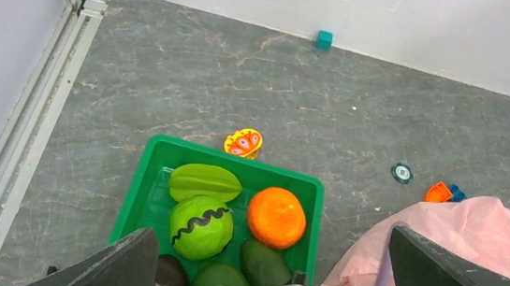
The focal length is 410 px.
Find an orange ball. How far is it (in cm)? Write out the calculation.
Position in the image: (276, 214)
Opposite edges: (254, 196), (298, 239)
Span in pixels = √((298 - 254)² + (239 - 196)²) = 62 px
Actual span ≈ 8.1 cm
Distance from the camera = focal length · actual span / span in pixels = 410 · 8.1 / 62 = 53.6 cm
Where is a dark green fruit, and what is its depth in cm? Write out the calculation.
Position in the image: (265, 269)
Opposite edges: (244, 273), (279, 255)
Span in pixels = √((279 - 244)² + (273 - 255)²) = 39 px
Actual span ≈ 4.8 cm
Distance from the camera = focal length · actual span / span in pixels = 410 · 4.8 / 39 = 50.5 cm
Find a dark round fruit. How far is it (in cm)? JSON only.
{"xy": [171, 283], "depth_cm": 45.8}
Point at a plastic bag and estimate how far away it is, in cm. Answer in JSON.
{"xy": [474, 227], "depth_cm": 54.1}
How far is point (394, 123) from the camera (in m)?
0.752
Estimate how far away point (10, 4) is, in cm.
55.3
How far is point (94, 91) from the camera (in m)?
0.615
